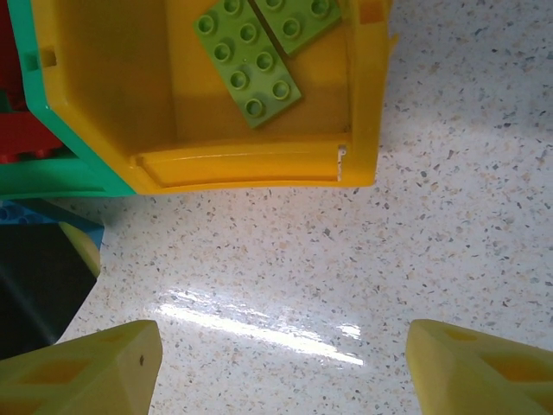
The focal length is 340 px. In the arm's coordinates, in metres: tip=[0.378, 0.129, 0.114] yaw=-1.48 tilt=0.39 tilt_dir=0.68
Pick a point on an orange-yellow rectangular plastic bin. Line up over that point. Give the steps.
Orange-yellow rectangular plastic bin: pixel (131, 78)
Where the gripper would land: (322, 247)
Error right in the picture ≈ -0.084 m
Error up in the picture ≈ 0.087 m
Picture right, in the arm's axes = (cos(yaw), sin(yaw)) = (cos(-1.48), sin(-1.48)) = (0.091, -0.996)
Picture up, in the arm's axes = (-sin(yaw), cos(yaw)) = (0.996, 0.091)
Move = error right × picture right + error up × picture up = -0.084 × (0.091, -0.996) + 0.087 × (0.996, 0.091) = (0.079, 0.092) m
Goal = tip + move = (0.378, 0.129) + (0.079, 0.092) = (0.457, 0.221) m
Length of the move = √(0.079² + 0.092²) = 0.121 m
Lined up before the move (within 0.02 m)? 0.121 ≥ 0.02, so no
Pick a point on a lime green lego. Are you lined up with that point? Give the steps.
Lime green lego: pixel (252, 69)
Where the gripper would land: (322, 247)
Error right in the picture ≈ -0.034 m
Error up in the picture ≈ 0.094 m
Picture right, in the arm's axes = (cos(yaw), sin(yaw)) = (cos(-1.48), sin(-1.48)) = (0.091, -0.996)
Picture up, in the arm's axes = (-sin(yaw), cos(yaw)) = (0.996, 0.091)
Move = error right × picture right + error up × picture up = -0.034 × (0.091, -0.996) + 0.094 × (0.996, 0.091) = (0.091, 0.042) m
Goal = tip + move = (0.378, 0.129) + (0.091, 0.042) = (0.469, 0.171) m
Length of the move = √(0.091² + 0.042²) = 0.100 m
Lined up (within 0.02 m)? 0.100 ≥ 0.02, so no
